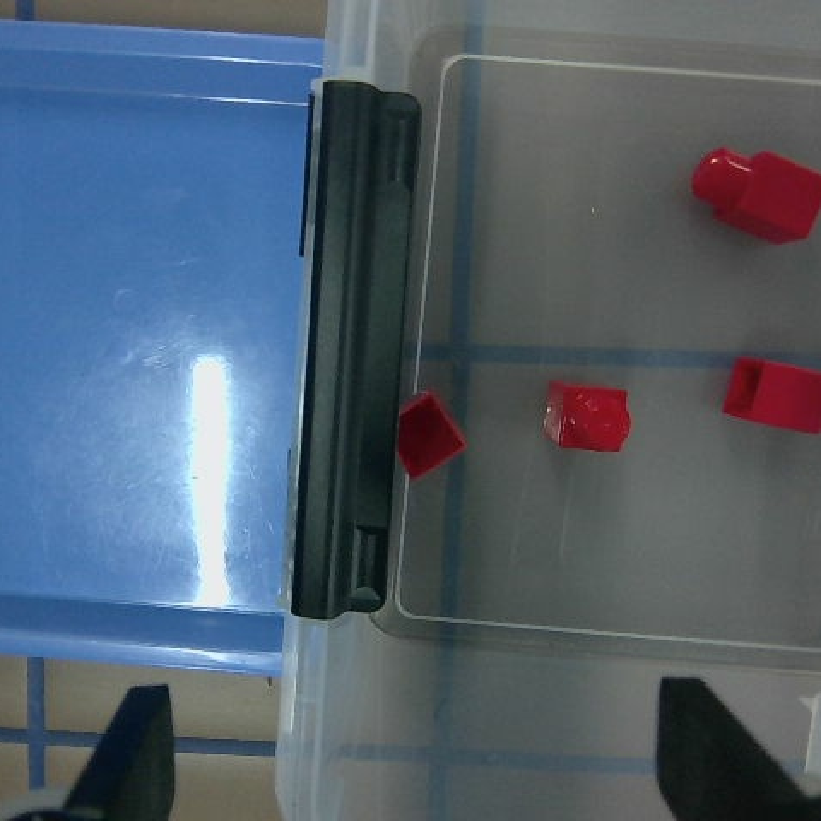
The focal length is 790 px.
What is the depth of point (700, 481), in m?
0.435
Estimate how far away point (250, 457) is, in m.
0.443
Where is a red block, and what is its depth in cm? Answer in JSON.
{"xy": [763, 195], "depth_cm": 38.3}
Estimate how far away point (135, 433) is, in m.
0.444
